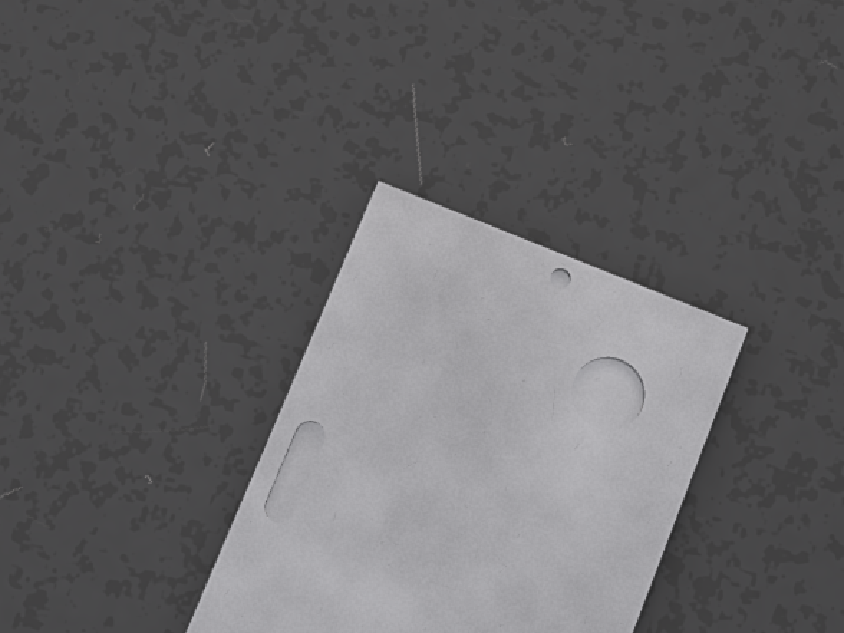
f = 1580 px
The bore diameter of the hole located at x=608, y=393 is 2.5 cm.
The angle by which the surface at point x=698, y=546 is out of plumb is 90 degrees.
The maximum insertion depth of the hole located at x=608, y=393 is 0.4 cm.
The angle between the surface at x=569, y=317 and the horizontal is 0 degrees.
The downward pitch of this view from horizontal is 79 degrees.
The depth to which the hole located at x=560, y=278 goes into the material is 0.3 cm.
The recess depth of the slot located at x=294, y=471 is 0.4 cm.
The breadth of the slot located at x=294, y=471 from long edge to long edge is 1.0 cm.
